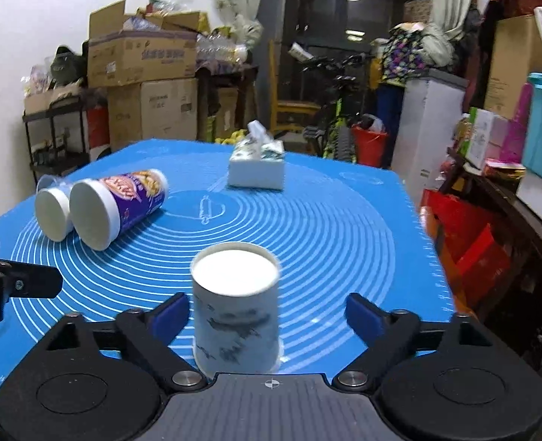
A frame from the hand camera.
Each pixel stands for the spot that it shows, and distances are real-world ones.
the spot at (450,118) distance from the spot at (137,38)	147.2cm.
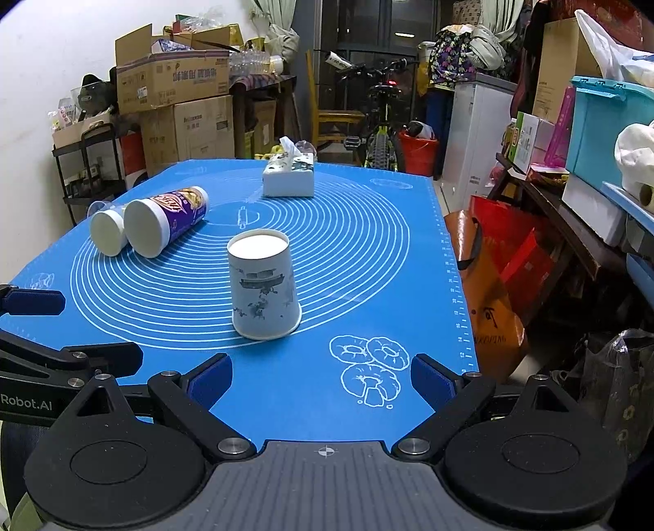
the spot at (446,508) distance from the spot at (312,34)	273.7cm.
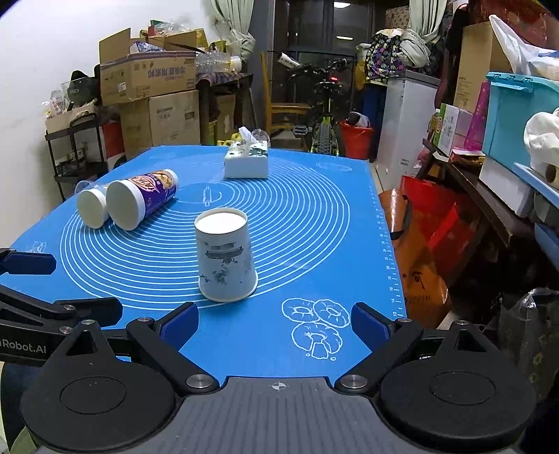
the spot at (309,315) distance from the spot at (461,246)	71.4cm.
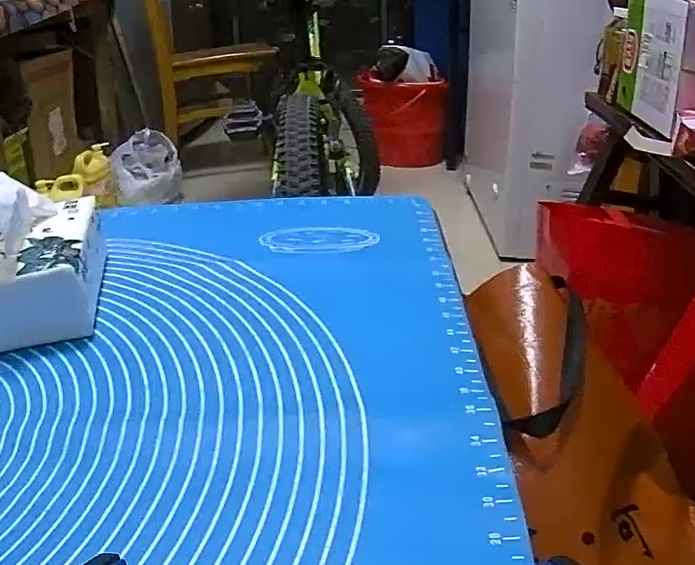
the spot at (398,119) distance from the spot at (575,220)	119.3cm.
